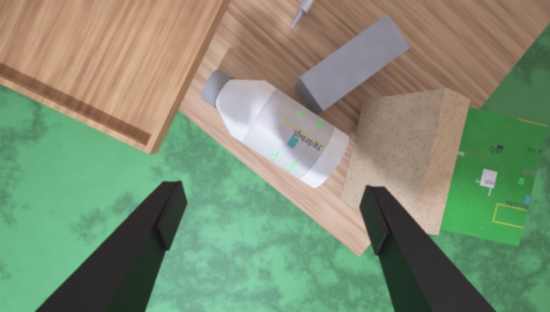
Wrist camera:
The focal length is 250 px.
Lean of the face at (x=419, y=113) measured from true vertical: 21 degrees
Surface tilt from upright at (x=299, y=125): 73 degrees
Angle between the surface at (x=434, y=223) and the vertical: 69 degrees
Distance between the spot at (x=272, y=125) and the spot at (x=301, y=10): 12.5 centimeters
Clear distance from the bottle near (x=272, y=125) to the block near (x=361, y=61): 0.4 centimeters
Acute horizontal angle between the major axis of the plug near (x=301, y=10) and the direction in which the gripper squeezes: 58 degrees
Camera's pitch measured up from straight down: 3 degrees
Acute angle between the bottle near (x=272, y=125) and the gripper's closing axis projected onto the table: 31 degrees
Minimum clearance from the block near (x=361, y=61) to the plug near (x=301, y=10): 4.5 centimeters
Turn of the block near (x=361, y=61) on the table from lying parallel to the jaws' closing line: 37 degrees
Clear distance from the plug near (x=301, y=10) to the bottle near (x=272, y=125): 6.4 centimeters
